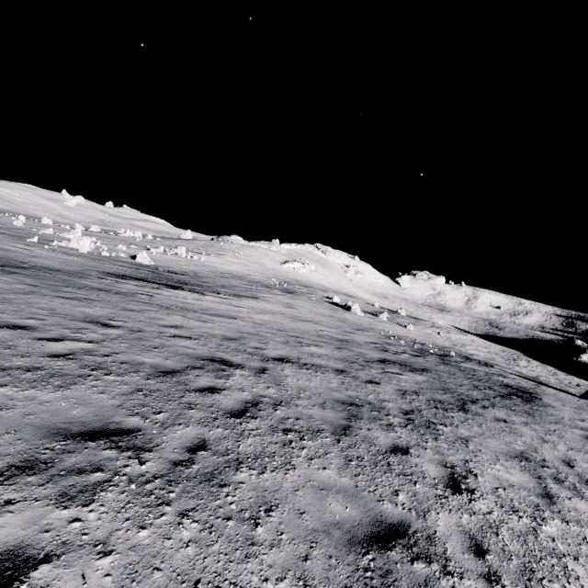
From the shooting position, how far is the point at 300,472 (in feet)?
14.8

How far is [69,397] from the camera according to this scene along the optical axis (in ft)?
16.2

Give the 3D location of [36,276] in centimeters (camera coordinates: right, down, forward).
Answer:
(-1157, -80, 1320)

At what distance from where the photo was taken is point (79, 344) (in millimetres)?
7141

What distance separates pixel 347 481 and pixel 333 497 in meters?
0.50

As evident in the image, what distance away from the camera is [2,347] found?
238 inches

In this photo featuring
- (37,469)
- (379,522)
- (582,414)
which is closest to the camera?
(37,469)

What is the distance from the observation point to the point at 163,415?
5.07 metres

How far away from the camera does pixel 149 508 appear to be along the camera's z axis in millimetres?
3295

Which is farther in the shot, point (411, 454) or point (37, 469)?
point (411, 454)

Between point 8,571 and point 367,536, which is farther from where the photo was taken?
point 367,536

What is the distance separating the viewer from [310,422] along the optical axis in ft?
20.2

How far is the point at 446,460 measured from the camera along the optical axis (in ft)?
19.7

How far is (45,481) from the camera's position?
3303 millimetres

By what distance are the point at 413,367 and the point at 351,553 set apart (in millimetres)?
11426

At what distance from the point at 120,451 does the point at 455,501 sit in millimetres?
5233

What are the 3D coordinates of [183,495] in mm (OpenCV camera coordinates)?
(-1346, 2452, 3574)

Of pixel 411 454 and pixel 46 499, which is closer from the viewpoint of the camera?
pixel 46 499

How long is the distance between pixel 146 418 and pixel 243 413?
5.70ft

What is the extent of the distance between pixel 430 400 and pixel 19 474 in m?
10.0

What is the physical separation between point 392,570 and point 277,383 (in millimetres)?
4813

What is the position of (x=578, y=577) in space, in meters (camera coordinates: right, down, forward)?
(3.87, 3.86, 4.00)

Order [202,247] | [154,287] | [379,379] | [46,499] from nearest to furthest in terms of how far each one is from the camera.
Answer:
[46,499] < [379,379] < [154,287] < [202,247]
